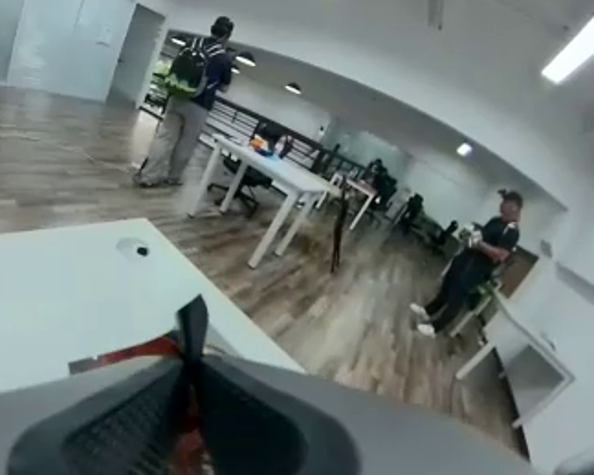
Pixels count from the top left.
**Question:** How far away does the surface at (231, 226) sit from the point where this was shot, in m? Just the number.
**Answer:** 2.542

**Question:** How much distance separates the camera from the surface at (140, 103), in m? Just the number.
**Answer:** 4.957

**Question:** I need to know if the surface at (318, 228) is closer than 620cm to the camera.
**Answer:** Yep

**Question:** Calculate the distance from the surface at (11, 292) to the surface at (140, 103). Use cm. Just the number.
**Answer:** 635.7

